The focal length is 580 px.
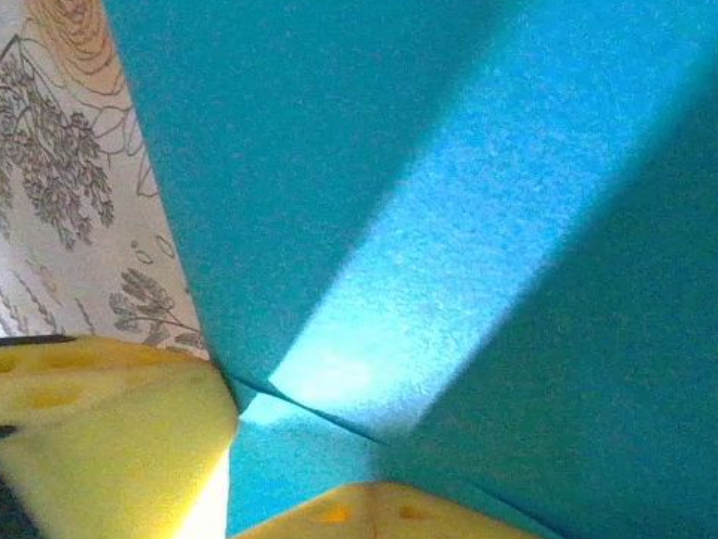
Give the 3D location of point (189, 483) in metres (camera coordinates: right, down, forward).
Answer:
(-0.029, 0.037, 0.100)

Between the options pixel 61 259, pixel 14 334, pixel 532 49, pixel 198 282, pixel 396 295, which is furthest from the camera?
pixel 14 334

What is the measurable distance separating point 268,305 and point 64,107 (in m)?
0.061

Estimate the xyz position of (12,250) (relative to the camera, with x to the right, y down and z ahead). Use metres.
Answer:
(-0.102, -0.005, 0.172)

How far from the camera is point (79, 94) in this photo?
0.353ft

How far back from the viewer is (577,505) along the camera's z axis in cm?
6.4

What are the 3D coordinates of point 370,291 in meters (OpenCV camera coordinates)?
(0.001, 0.003, 0.073)

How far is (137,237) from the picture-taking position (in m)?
0.114

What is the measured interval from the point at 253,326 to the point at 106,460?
0.099 feet

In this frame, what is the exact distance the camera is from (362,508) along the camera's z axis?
78 mm

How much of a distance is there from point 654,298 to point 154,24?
0.072 meters

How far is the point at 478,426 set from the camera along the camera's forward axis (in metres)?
0.069

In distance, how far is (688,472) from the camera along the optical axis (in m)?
0.053

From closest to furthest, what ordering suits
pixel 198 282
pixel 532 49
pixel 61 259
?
pixel 532 49, pixel 198 282, pixel 61 259

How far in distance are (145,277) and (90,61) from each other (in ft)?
0.136

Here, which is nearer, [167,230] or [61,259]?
[167,230]

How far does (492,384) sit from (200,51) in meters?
0.056

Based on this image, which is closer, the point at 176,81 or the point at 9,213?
the point at 176,81

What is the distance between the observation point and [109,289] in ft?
0.438

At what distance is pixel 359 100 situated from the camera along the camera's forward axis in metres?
0.062

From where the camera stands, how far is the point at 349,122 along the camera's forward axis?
6.4 centimetres

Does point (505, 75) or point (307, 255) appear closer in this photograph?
point (505, 75)

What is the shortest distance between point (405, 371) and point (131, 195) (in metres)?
0.065
